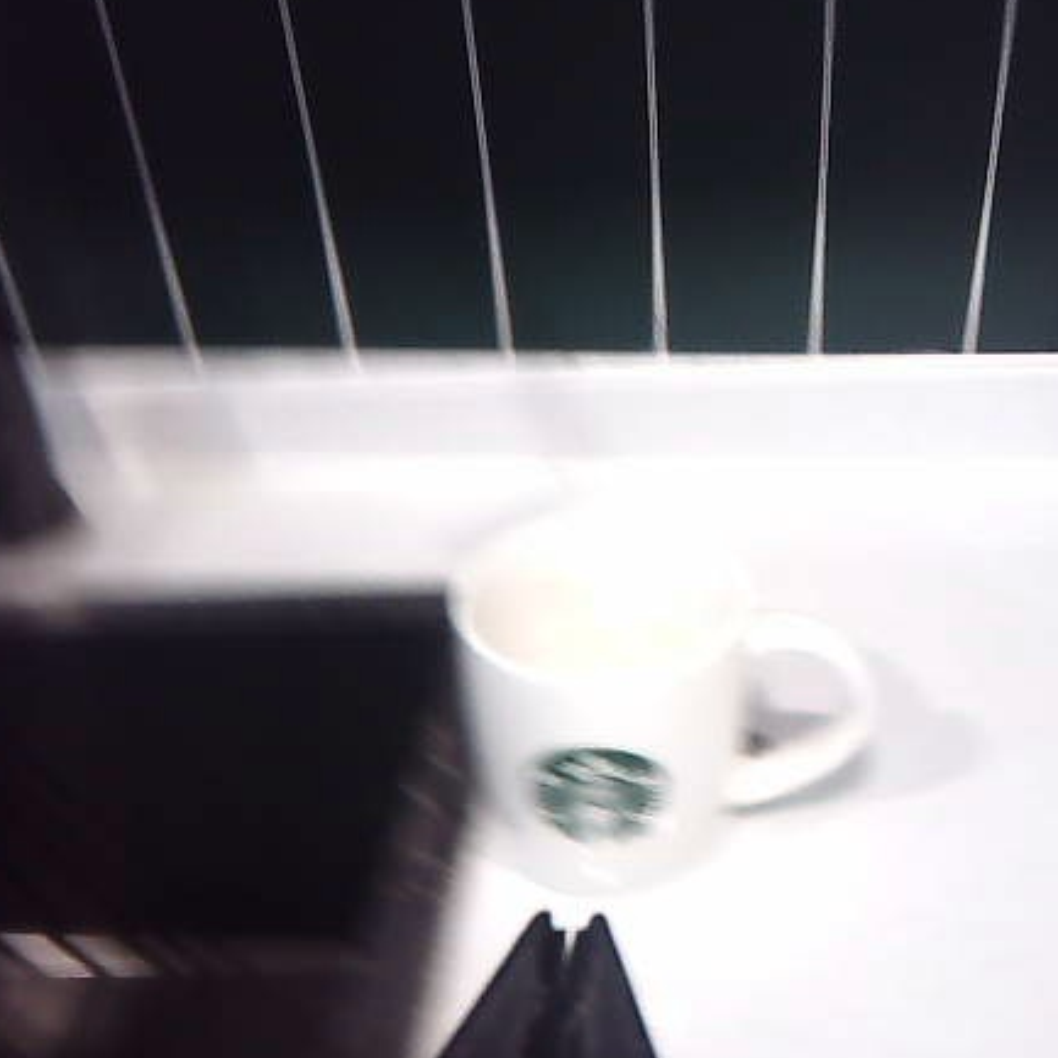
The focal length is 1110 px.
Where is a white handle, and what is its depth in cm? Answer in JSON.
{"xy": [778, 773], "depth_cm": 35.9}
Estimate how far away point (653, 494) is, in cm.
54.9
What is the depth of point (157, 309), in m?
0.538
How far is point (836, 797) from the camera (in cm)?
37.9
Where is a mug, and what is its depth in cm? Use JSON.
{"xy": [614, 634], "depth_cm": 36.3}
